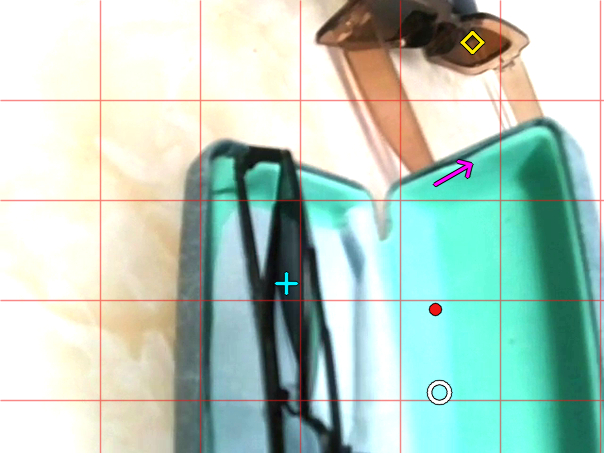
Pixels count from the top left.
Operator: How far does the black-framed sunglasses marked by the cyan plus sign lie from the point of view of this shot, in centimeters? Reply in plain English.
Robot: That's 11.5 cm.
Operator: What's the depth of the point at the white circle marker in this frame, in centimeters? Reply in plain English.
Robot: It's about 13.9 cm away.
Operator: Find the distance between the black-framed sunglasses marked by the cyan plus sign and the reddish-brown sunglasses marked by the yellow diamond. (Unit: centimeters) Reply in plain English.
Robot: The distance is about 20.4 cm.
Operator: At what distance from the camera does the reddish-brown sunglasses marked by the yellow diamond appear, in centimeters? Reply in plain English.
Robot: Depth: 24.9 cm.
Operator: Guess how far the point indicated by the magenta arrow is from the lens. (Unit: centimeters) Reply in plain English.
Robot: 14.2 cm.
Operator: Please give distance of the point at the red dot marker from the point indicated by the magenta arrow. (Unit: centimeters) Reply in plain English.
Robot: The distance is about 4.7 cm.
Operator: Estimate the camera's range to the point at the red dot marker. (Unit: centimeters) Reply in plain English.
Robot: Maybe 15.0 cm.
